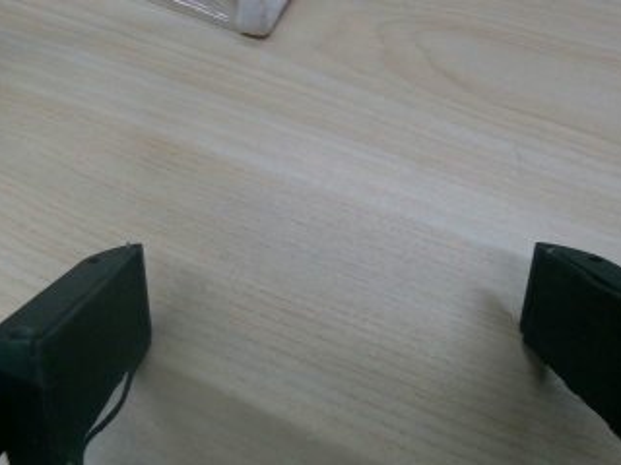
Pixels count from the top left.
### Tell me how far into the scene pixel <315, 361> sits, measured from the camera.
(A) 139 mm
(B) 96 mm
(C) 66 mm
B

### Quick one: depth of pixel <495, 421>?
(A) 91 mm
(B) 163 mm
A

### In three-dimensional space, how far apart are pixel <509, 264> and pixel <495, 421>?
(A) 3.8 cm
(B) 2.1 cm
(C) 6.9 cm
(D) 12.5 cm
A

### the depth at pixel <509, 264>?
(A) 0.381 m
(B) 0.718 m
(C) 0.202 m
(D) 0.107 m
D

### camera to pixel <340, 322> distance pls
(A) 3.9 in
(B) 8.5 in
A

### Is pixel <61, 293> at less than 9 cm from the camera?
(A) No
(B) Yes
B

